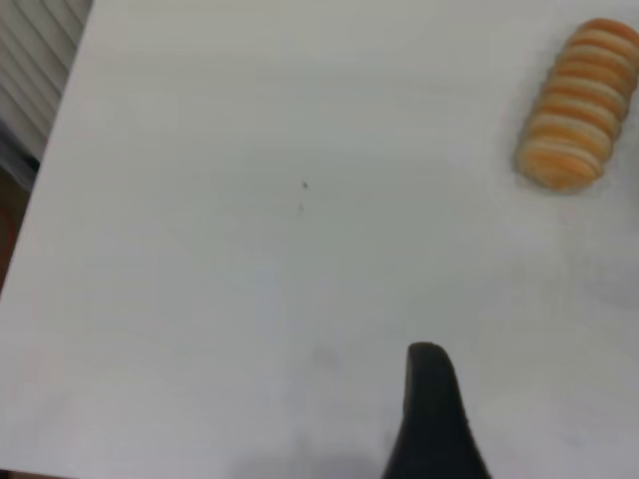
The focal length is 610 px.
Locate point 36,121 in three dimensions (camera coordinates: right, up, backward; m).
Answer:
(-0.437, 0.190, -0.931)

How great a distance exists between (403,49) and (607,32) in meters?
0.158

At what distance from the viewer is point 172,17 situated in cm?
55.0

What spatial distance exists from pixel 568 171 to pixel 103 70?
1.282 feet

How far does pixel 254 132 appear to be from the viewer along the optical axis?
19.83 inches

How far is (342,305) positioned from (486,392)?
0.116 meters

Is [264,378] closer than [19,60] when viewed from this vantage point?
Yes

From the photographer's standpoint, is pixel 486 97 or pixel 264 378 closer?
pixel 264 378

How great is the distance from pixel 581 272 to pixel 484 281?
0.069m

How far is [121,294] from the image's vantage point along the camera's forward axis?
0.462 meters

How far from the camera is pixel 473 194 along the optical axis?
1.549 ft

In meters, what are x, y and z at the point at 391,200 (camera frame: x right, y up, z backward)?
(0.051, 0.036, -0.475)

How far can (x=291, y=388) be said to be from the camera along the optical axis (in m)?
0.430

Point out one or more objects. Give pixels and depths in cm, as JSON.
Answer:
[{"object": "long bread", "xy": [577, 104], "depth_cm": 45.0}]

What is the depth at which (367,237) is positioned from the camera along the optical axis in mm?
465

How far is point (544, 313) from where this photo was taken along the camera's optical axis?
1.433 ft

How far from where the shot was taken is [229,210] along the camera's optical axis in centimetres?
48.1

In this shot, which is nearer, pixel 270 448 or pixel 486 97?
pixel 270 448
